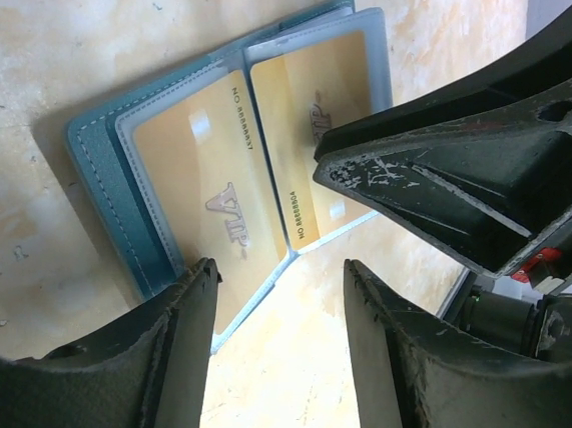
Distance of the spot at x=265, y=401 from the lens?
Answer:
0.22 m.
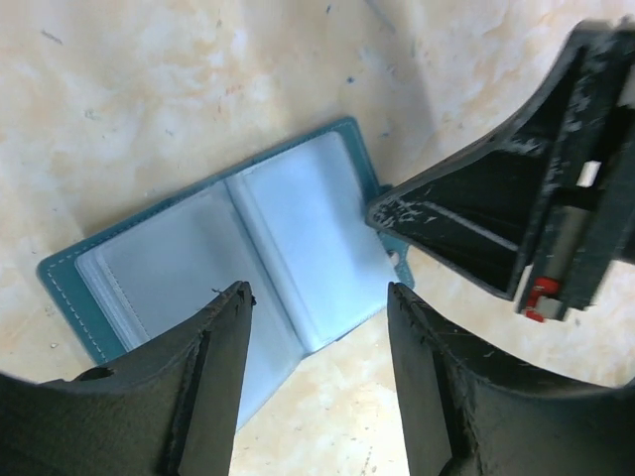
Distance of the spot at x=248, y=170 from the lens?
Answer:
0.19 m.
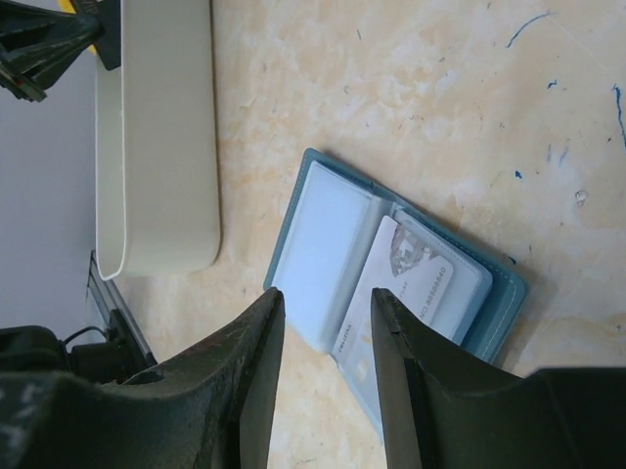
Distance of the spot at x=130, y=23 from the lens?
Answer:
0.35 m.
